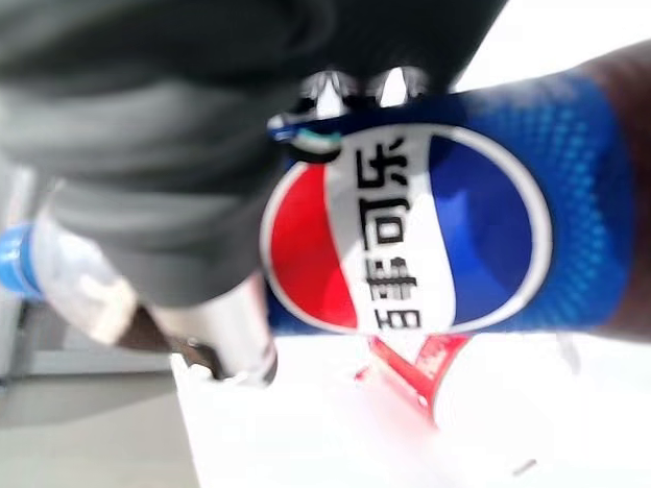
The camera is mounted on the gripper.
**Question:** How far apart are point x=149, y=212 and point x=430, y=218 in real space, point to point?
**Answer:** 6.7 centimeters.

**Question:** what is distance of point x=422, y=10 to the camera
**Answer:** 6.2 centimeters.

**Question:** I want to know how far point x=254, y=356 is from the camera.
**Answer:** 8.9 centimeters.

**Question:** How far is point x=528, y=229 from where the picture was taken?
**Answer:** 7.7 centimeters.

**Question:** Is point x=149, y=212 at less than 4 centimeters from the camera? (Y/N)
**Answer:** N.

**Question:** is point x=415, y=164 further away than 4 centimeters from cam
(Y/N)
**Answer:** Y.

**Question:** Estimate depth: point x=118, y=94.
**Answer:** 4.8 centimeters.

